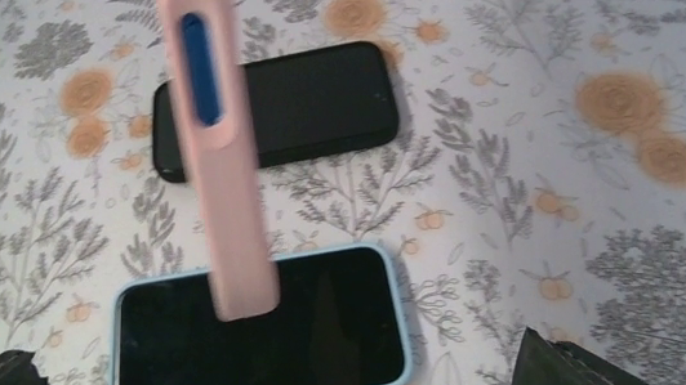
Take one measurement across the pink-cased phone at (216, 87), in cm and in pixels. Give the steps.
True span ≈ 1.3 cm
Edges: (171, 96), (243, 82)
Apparent span = √((243 - 171)² + (96 - 82)²) = 73 px
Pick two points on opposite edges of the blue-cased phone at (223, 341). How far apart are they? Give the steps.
True span ≈ 15.1 cm
Edges: (111, 359), (402, 313)
Apparent span = √((402 - 111)² + (359 - 313)²) = 295 px
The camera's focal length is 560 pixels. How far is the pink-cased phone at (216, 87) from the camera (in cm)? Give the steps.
Distance = focal length · true span / apparent span = 560 · 1.3 / 73 = 10.0 cm
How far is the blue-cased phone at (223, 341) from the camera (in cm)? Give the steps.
Distance = focal length · true span / apparent span = 560 · 15.1 / 295 = 28.7 cm
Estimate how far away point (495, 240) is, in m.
0.289
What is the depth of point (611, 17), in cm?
34.1
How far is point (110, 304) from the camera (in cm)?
31.3
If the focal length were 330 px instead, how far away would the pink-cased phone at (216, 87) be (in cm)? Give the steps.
Distance = focal length · true span / apparent span = 330 · 1.3 / 73 = 5.9 cm
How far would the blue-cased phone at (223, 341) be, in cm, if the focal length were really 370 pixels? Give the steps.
Distance = focal length · true span / apparent span = 370 · 15.1 / 295 = 18.9 cm
